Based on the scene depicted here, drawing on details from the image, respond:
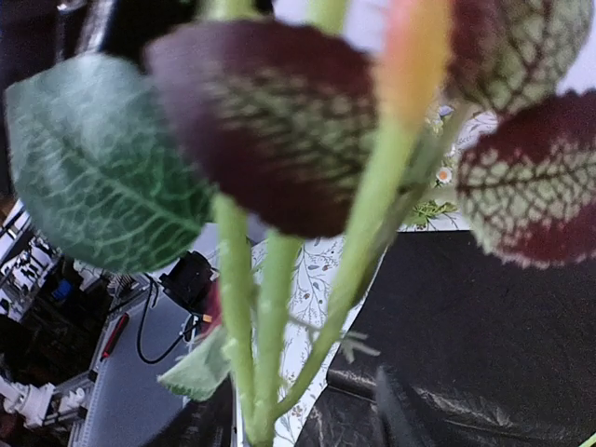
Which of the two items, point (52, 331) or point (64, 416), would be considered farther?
point (52, 331)

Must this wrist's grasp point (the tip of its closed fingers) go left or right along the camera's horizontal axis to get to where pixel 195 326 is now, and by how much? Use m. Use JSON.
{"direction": "left", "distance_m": 0.208}

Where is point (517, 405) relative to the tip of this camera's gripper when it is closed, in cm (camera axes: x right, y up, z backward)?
(20.0, -11.7, -11.9)

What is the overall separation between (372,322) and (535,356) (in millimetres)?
204

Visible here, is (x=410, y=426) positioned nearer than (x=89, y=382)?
Yes

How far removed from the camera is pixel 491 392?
23.7 cm

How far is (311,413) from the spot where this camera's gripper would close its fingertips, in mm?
286

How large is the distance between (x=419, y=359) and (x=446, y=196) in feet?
0.738

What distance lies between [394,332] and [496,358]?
128 mm

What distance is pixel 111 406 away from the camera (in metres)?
0.533

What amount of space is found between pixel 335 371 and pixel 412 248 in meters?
0.203

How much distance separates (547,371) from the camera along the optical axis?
216 millimetres

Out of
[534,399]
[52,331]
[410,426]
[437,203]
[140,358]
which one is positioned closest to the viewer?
[410,426]

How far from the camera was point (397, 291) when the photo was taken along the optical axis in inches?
15.57

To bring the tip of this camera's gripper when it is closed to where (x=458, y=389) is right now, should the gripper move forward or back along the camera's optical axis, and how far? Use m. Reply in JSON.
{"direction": "forward", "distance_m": 0.165}

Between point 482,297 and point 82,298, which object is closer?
point 482,297

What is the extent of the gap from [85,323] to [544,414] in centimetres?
400.9

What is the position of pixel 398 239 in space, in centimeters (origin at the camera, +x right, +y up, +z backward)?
(14.9, -2.7, -46.5)

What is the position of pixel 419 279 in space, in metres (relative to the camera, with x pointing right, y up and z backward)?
(0.156, -0.075, -0.390)

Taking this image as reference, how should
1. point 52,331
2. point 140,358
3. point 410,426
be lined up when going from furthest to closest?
1. point 52,331
2. point 140,358
3. point 410,426

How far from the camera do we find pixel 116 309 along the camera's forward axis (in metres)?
0.868

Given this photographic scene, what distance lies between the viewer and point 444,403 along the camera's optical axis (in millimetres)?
256

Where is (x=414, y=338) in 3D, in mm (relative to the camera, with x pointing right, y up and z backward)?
(131, -133, -331)

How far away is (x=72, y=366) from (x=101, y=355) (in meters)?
3.023

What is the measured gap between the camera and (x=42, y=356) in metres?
2.418

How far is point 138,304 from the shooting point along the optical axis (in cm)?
80.5

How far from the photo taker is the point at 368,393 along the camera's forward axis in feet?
1.025
